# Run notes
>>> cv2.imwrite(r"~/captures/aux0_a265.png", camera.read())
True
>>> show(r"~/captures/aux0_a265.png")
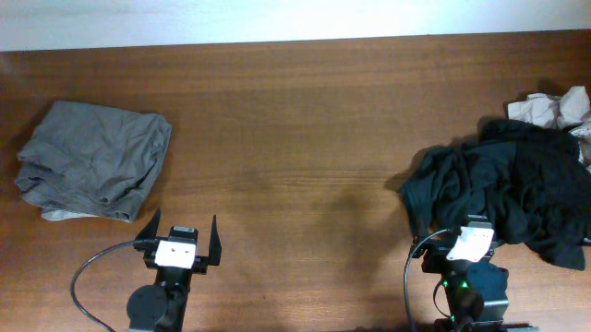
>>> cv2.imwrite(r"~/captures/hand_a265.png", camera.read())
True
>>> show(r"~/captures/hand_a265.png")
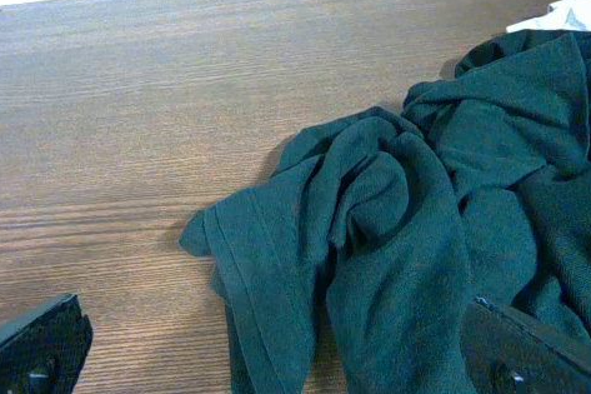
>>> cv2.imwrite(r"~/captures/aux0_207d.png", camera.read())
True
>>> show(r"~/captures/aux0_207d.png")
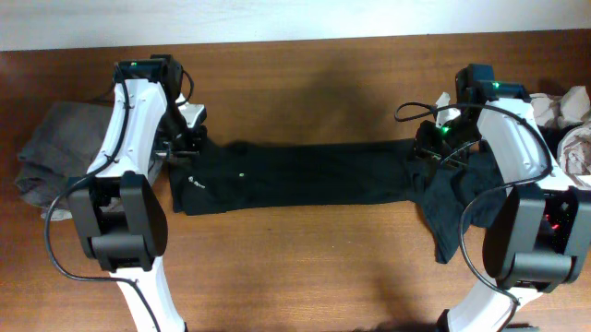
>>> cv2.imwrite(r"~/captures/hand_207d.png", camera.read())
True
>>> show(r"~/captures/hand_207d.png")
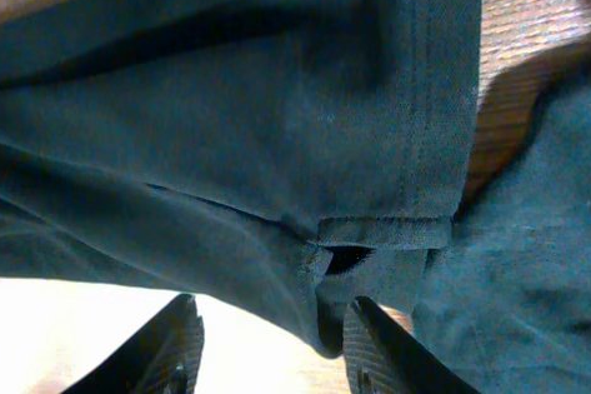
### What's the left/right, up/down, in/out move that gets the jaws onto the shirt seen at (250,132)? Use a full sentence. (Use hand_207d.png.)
Measured from the fingertips in the gripper frame, the shirt seen at (250,132) lies 0.9 centimetres to the left, 1.7 centimetres up and 8.0 centimetres forward.

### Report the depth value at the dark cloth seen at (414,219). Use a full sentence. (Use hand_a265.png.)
In camera coordinates, the dark cloth seen at (414,219) has a depth of 18.2 centimetres.

